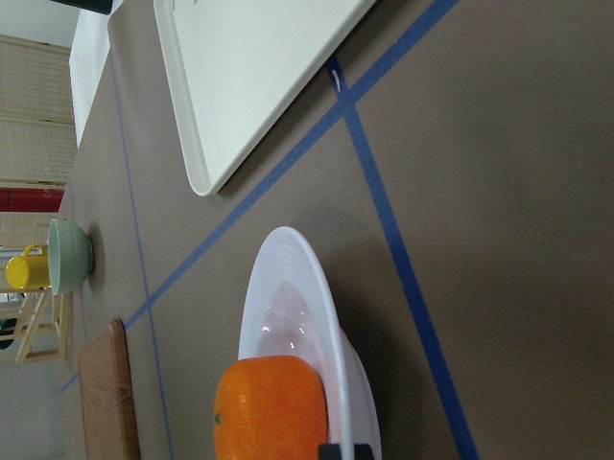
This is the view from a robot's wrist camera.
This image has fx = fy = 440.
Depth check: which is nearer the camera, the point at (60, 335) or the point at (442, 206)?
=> the point at (442, 206)
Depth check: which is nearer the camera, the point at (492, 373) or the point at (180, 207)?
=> the point at (492, 373)
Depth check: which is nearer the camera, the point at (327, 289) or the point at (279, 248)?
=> the point at (327, 289)
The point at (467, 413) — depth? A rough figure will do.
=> 0.19 m
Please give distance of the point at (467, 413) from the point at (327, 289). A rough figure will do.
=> 0.09 m
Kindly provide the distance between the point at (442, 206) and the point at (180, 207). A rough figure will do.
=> 0.32 m
